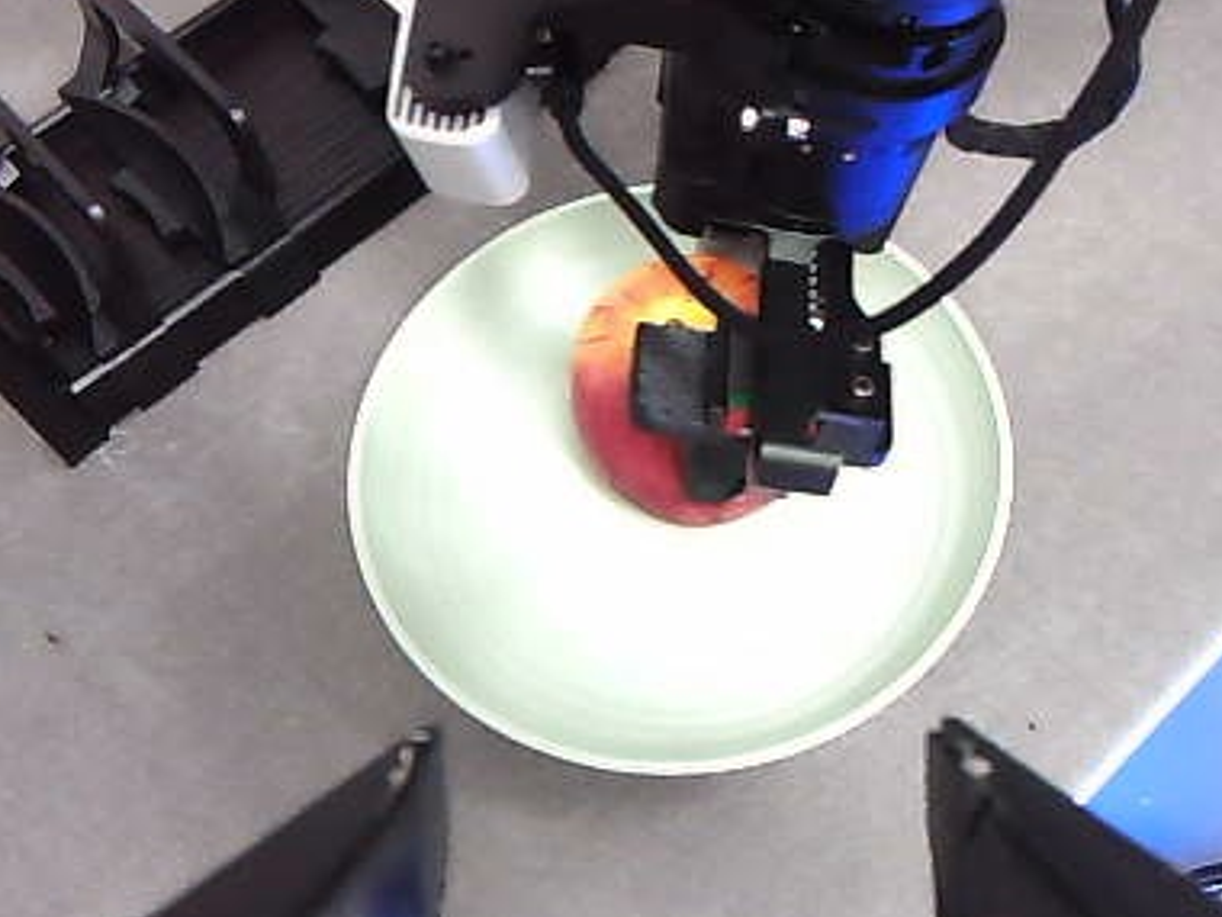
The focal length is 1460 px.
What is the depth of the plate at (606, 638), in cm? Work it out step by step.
Actual span ~ 19.8 cm
Opposite edges: (357, 409), (975, 600)
Apparent span = sqrt((975 - 357)**2 + (600 - 409)**2) = 647 px
Distance = focal length * actual span / apparent span = 1460 * 19.8 / 647 = 44.7 cm
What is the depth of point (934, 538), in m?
0.44
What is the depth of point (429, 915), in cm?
12.1
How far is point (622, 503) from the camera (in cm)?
46.0
